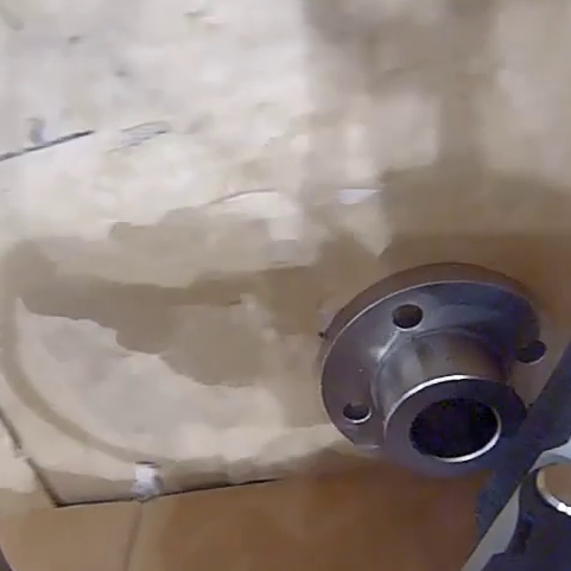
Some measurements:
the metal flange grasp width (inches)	1.7
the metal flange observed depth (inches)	4.6
